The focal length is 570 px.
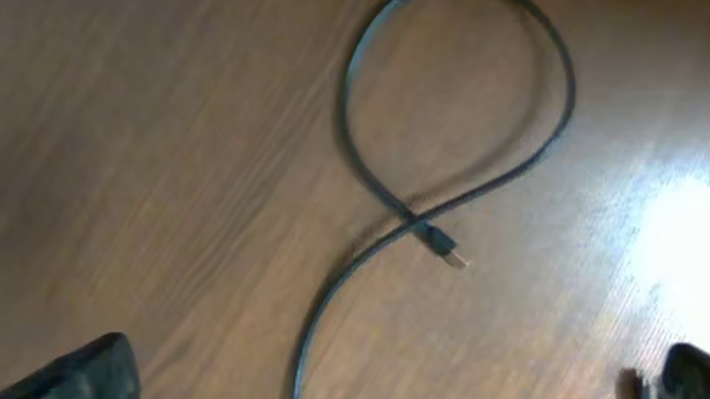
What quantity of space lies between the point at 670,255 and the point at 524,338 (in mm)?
107

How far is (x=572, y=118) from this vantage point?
1.146 ft

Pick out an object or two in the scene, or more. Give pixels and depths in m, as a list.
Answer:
- brown tabletop (55, 83): 0.367 m

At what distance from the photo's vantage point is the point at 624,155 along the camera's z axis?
0.349 m

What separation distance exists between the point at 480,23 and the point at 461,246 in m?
0.141

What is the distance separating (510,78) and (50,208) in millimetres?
299

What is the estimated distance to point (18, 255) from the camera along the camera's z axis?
372 mm

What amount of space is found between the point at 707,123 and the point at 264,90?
11.15 inches

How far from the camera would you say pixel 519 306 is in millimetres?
356

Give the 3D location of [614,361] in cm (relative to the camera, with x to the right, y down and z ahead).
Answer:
(16.5, 10.3, 35.4)

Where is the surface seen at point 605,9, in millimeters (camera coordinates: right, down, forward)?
(160, -121, 346)

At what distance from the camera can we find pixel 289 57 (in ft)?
1.175

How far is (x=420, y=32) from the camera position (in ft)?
1.158

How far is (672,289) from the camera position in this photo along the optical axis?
35.1 cm

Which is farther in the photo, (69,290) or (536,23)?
(69,290)

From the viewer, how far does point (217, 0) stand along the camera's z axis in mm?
360

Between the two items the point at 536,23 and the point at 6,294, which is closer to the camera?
the point at 536,23
